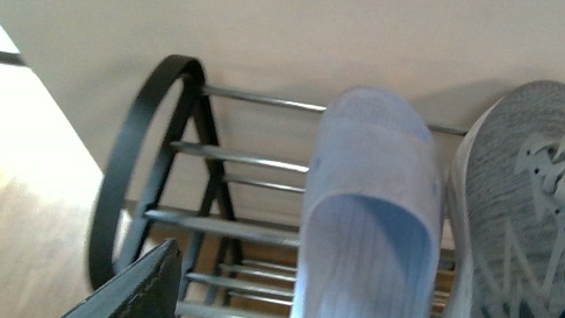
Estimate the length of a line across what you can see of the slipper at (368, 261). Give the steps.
Actual span ≈ 8.8 cm
Edge pixels: (298, 252), (436, 270)
Span in the image = √((436 - 298)² + (270 - 252)²) = 139 px
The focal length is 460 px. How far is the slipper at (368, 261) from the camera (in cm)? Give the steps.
Distance from the camera = focal length × actual span / span in the image = 460 × 8.8 / 139 = 29.1 cm
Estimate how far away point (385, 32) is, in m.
0.359
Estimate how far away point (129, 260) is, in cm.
29.4
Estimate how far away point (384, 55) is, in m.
0.378
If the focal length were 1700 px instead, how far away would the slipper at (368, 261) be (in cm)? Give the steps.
Distance from the camera = focal length × actual span / span in the image = 1700 × 8.8 / 139 = 107.6 cm
